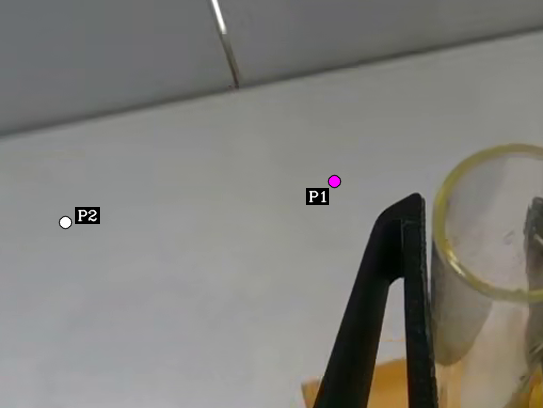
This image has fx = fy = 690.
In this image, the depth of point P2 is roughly 0.342 metres.
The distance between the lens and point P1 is 0.329 metres.
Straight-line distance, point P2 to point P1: 0.125 metres.
